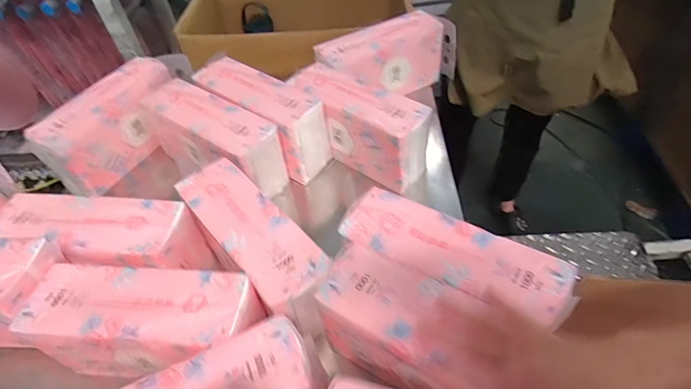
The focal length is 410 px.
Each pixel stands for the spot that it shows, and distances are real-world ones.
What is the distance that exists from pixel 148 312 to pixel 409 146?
414mm

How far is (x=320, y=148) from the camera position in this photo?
0.71 m

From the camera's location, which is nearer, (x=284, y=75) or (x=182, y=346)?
(x=182, y=346)

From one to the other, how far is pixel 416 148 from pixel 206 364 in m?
0.42

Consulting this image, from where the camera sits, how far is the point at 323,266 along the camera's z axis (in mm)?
468

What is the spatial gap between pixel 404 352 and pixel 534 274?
0.539 feet

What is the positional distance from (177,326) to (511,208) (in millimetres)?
1410

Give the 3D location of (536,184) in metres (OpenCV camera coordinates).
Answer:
(0.806, -0.041, 1.712)

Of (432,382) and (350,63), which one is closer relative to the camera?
(432,382)

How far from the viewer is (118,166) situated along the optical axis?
2.458ft

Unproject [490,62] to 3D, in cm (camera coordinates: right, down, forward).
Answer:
(34.8, -31.6, 97.4)

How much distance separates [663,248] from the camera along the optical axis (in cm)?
97.6

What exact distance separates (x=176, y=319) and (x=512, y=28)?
893 mm

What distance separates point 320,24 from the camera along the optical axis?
123.2 cm

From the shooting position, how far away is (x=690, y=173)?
4.516 feet

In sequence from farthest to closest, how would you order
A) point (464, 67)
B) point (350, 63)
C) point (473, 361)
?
point (464, 67) > point (350, 63) > point (473, 361)

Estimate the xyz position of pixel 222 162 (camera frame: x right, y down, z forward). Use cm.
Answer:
(-18.2, -4.8, 59.9)

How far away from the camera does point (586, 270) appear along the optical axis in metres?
0.96

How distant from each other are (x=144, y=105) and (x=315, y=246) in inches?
17.16

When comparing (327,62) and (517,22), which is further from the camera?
(517,22)

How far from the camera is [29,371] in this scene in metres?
0.63

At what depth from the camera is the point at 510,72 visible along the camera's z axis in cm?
98.1

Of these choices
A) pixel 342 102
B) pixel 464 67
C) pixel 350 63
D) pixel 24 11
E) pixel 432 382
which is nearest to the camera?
pixel 432 382
